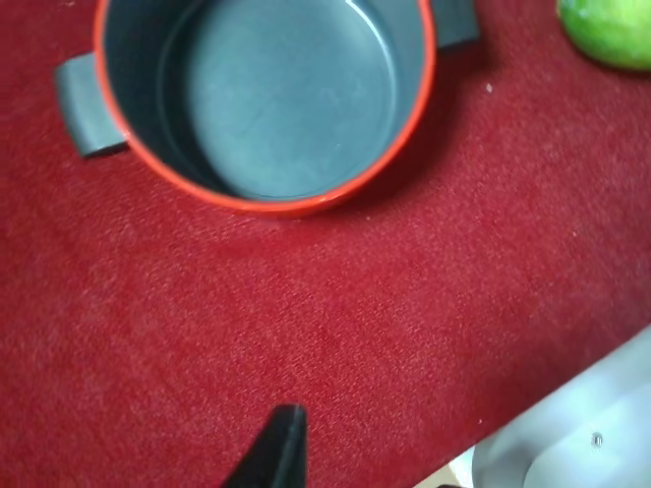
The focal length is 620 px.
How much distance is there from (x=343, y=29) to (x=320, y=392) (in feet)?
0.55

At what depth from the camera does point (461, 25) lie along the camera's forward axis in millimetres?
241

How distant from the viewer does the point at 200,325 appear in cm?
28.4

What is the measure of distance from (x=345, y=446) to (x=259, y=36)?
19.2 cm

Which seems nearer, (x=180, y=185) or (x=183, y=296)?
(x=180, y=185)

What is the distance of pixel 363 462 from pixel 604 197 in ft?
0.53

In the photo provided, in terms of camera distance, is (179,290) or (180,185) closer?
(180,185)

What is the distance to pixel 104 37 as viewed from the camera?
0.24 metres

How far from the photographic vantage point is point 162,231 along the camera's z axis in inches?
11.34

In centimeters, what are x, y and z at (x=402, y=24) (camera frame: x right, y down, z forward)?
(3.2, -9.2, 26.1)

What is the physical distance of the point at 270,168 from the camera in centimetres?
28.4

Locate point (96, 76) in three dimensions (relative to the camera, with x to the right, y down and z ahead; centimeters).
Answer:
(-9.1, -6.6, 24.9)

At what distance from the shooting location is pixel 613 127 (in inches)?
11.33

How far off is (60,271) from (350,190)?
0.15 m

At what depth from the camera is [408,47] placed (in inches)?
10.30

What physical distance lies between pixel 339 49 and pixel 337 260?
98mm

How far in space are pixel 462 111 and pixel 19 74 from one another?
209 mm

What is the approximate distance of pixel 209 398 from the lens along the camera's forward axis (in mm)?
281

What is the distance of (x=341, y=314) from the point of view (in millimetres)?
282

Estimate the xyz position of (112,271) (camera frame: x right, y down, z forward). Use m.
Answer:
(-0.098, 0.013, 0.287)
